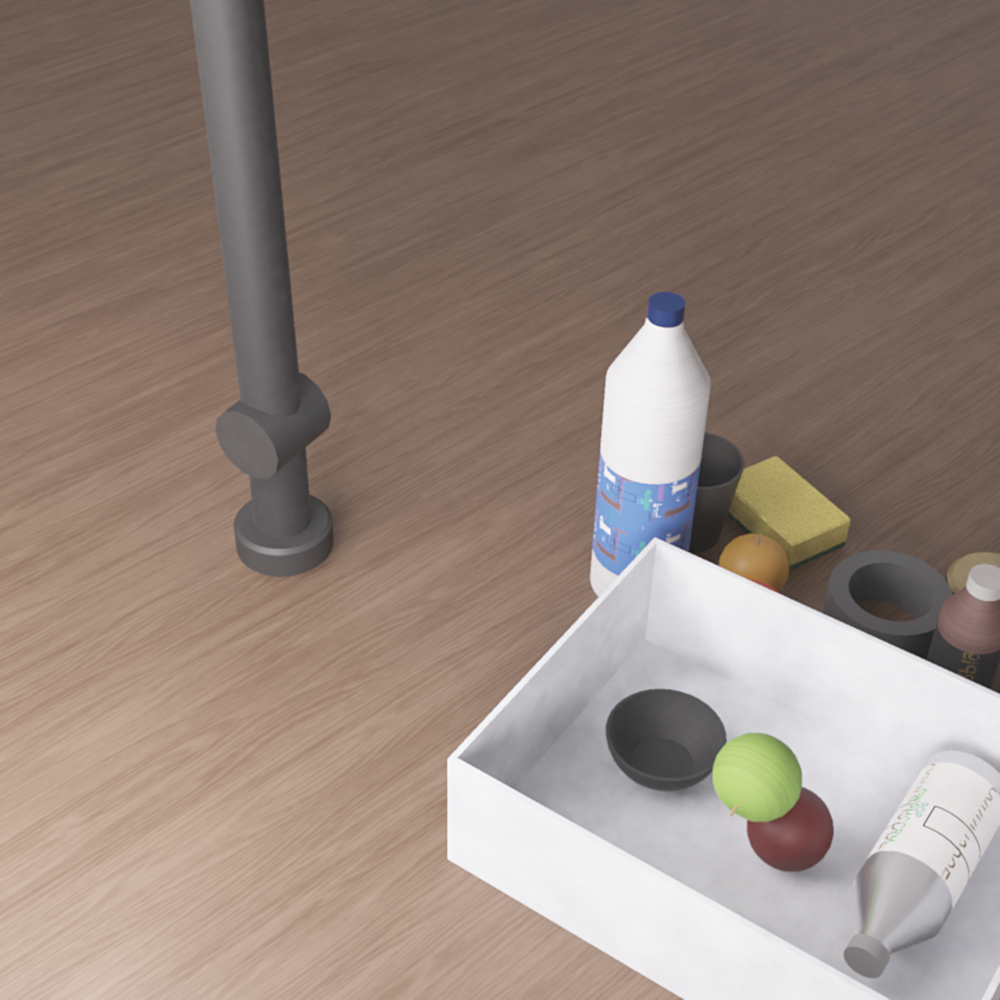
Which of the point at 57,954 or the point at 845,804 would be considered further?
the point at 845,804

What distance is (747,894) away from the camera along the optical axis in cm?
119.5

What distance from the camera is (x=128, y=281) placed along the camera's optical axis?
6.023ft

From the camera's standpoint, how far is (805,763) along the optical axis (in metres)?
1.295

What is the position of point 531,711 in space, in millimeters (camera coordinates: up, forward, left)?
(-168, 1232, -25)

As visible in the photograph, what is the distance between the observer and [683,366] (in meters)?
1.276

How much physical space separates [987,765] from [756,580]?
26.7 centimetres

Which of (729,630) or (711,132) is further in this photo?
(711,132)

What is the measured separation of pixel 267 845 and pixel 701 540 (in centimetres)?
51.1

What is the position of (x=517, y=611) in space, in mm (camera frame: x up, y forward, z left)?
(-102, 1429, -16)

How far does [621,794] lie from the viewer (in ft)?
4.153

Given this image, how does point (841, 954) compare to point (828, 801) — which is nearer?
point (841, 954)

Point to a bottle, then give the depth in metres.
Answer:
(649, 442), 1.302 metres

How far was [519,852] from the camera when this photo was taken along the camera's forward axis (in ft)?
3.778

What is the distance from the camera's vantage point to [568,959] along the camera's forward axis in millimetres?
1151

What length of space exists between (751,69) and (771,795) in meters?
1.463

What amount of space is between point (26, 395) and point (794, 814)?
3.100 feet

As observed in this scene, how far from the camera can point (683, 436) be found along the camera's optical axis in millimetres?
1303
